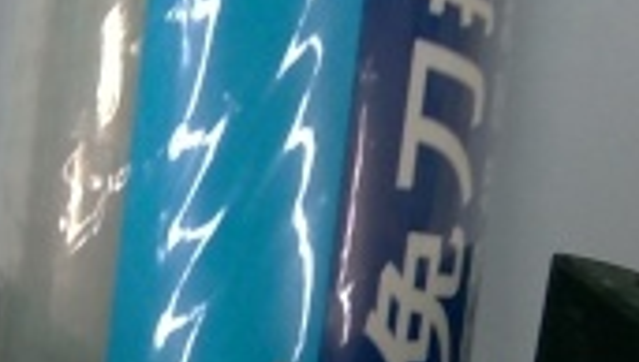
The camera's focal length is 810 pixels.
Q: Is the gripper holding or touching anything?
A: No contact with the gripper can be clearly seen in this view.
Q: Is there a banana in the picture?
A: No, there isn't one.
Q: At what distance from the camera does the spot at pixel (368, 102) appear?
A: 0.081 meters
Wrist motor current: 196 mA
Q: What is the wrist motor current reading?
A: The wrist motor current is 196 mA.
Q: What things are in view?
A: A shiny plastic-wrapped package and a dark object
